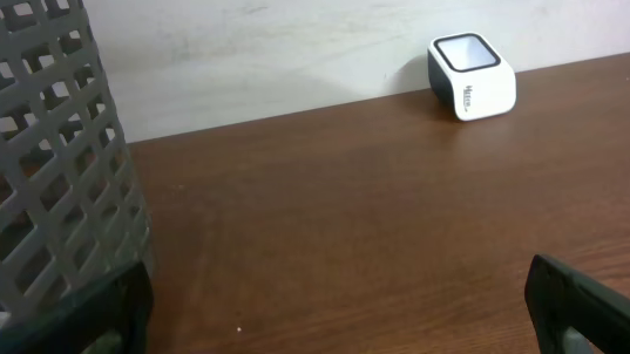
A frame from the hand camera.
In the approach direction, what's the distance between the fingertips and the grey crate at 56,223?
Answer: 10.5 cm
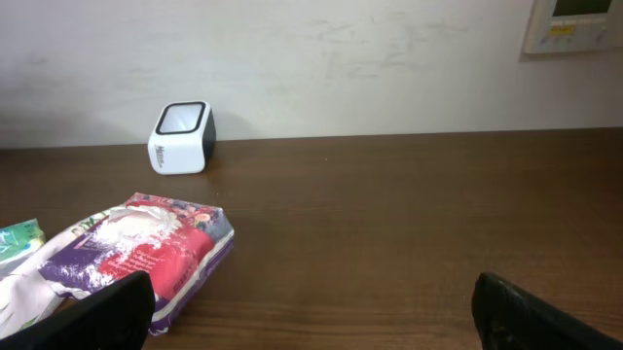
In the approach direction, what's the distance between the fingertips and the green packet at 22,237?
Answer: 19.5 cm
